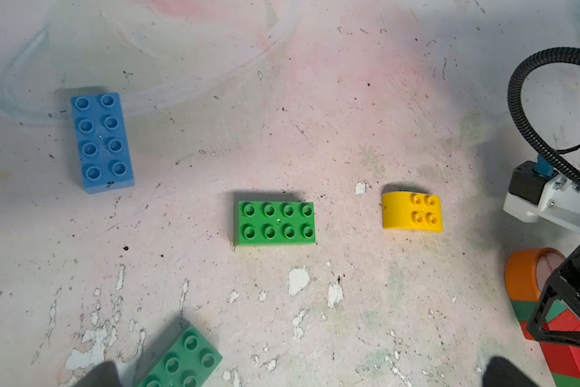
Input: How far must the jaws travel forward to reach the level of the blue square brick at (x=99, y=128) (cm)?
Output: 18.0
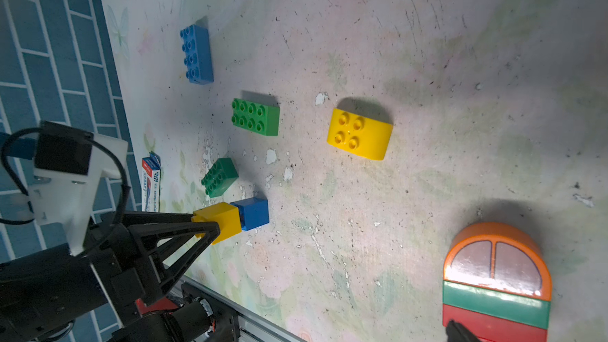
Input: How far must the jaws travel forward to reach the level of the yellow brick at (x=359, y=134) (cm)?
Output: 15.2
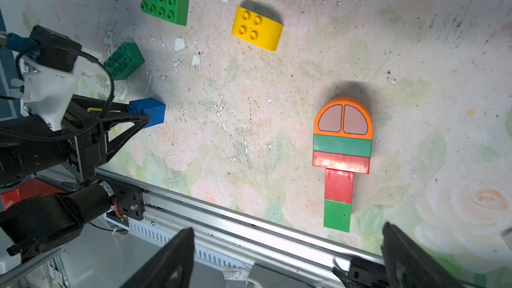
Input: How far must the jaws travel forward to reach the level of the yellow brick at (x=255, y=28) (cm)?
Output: 20.3
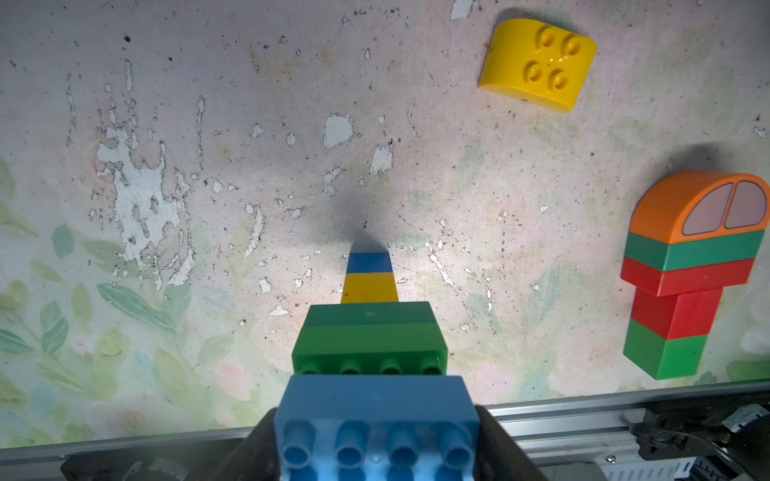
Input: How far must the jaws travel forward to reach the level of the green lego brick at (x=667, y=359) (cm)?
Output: 9.5
